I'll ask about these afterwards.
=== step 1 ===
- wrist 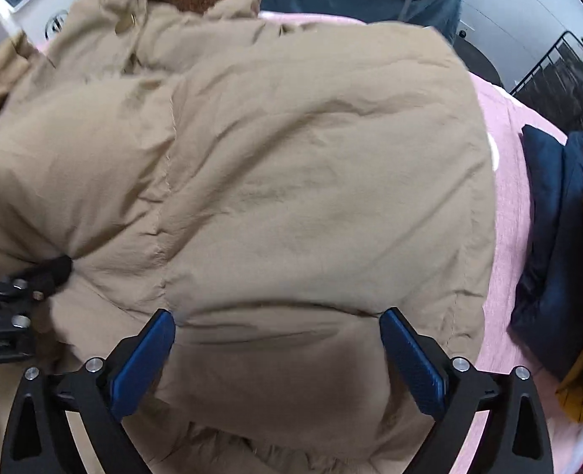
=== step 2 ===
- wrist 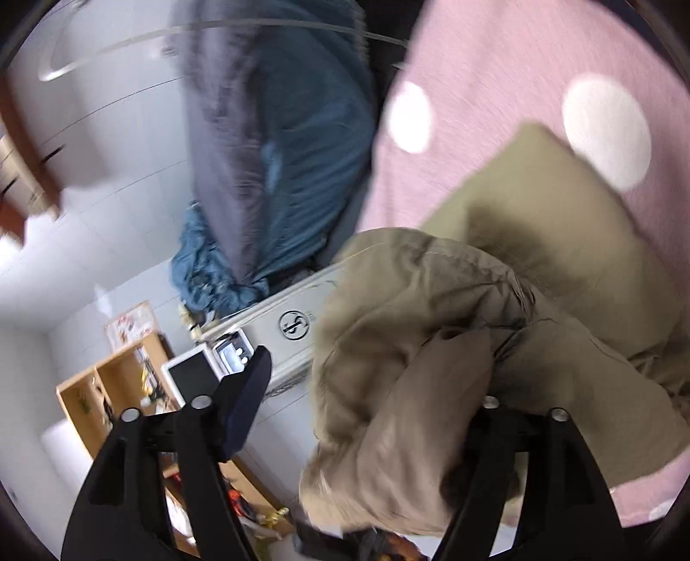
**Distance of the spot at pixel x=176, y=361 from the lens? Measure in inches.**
43.8

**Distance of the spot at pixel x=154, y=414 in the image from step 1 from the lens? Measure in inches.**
3.7

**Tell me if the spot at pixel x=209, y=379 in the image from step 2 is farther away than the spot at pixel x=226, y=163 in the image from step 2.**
yes

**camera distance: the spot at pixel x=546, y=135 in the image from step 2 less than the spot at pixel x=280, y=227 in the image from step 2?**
yes

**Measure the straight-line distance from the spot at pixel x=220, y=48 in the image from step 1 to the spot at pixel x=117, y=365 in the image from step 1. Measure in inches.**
7.4

